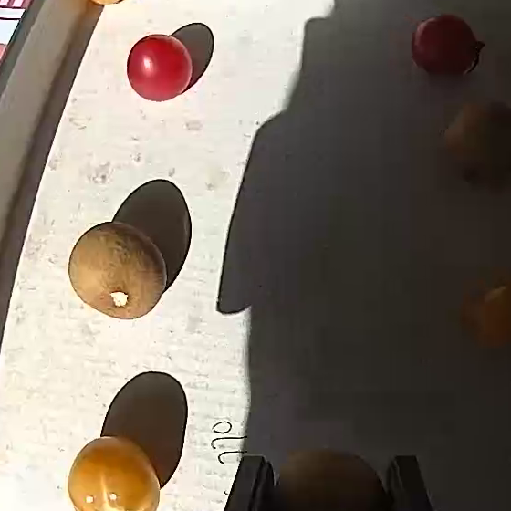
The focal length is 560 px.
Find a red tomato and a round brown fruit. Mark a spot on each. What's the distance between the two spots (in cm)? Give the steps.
Red tomato: pixel (159, 65), depth ≈ 15.8 cm
Round brown fruit: pixel (119, 271), depth ≈ 14.0 cm
Difference across the image ≈ 6.8 cm
Depth difference = 15.8 − 14.0 = 1.8 cm
Total distance = √(difference across the image² + depth difference²) = √(6.8² + 1.8²) = 7.0 cm
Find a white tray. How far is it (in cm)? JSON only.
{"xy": [306, 320], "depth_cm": 16.3}
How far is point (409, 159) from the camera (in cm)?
17.6
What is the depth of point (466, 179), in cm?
17.6
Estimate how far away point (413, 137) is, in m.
0.178
